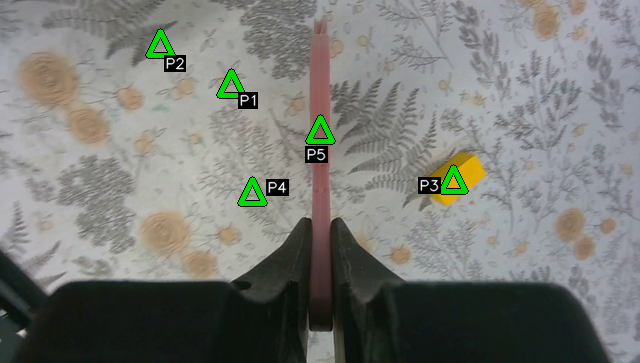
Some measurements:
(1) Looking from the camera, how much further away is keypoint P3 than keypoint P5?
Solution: Approx. 15.3 centimeters.
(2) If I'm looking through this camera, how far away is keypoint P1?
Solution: Approx. 27.3 centimeters.
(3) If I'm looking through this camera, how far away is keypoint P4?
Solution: Approx. 29.4 centimeters.
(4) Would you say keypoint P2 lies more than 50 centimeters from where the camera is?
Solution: No.
